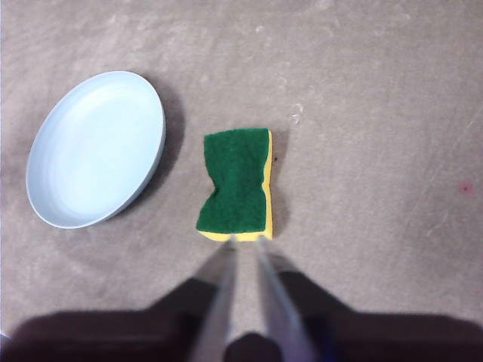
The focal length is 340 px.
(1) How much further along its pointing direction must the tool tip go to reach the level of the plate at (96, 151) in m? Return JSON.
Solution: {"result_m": 0.290}
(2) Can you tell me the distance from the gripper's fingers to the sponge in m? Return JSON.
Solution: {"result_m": 0.162}
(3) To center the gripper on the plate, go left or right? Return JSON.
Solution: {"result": "left"}
